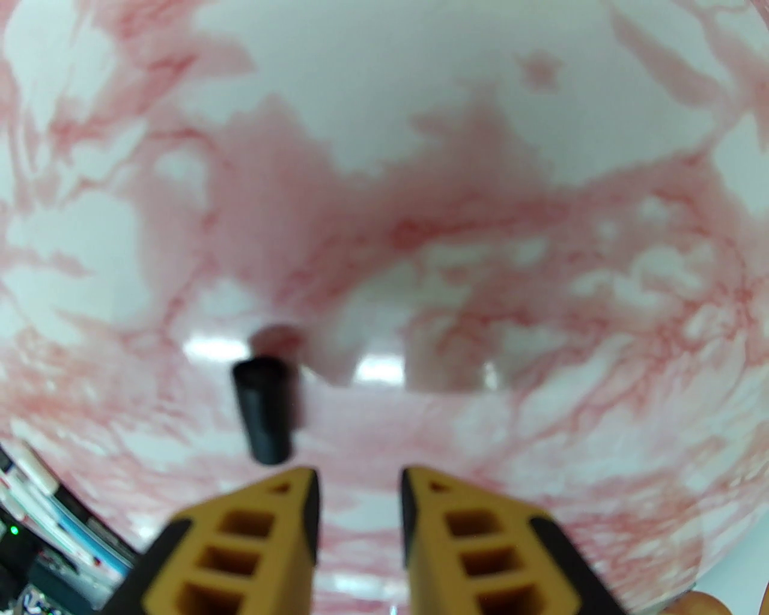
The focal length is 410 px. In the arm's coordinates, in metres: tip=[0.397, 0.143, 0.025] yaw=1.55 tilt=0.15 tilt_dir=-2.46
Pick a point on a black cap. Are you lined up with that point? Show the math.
Black cap: pixel (262, 379)
Going straight down, the gripper lands at: (377, 425)
Offset right in the image ≈ -0.028 m
Offset up in the image ≈ 0.021 m
Image right, in the arm's axes = (cos(yaw), sin(yaw)) = (cos(1.55), sin(1.55)) = (0.021, 1.000)
Image up, in the arm's axes = (-sin(yaw), cos(yaw)) = (-1.000, 0.021)
Move = offset right × image right + offset up × image up = -0.028 × (0.021, 1.000) + 0.021 × (-1.000, 0.021) = (-0.022, -0.028) m
Target = tip + move = (0.397, 0.143) + (-0.022, -0.028) = (0.375, 0.115) m
Length of the move = √((-0.022)² + (-0.028)²) = 0.036 m
Lined up (within 0.02 m)? 0.036 ≥ 0.02, so no
